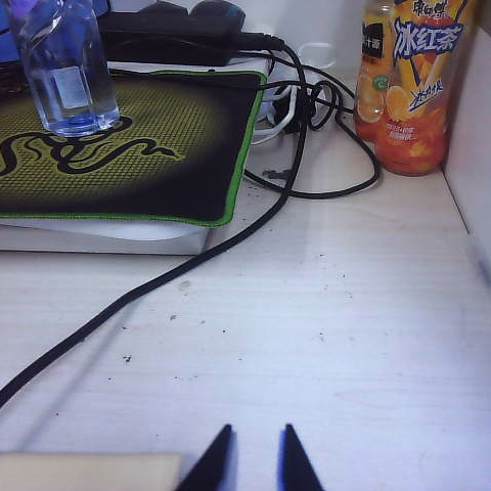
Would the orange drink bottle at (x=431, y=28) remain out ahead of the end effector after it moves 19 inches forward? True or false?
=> false
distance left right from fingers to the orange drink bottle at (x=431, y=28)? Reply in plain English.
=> Laterally, the orange drink bottle at (x=431, y=28) lies away from the gripper tips by 102 millimetres to the right.
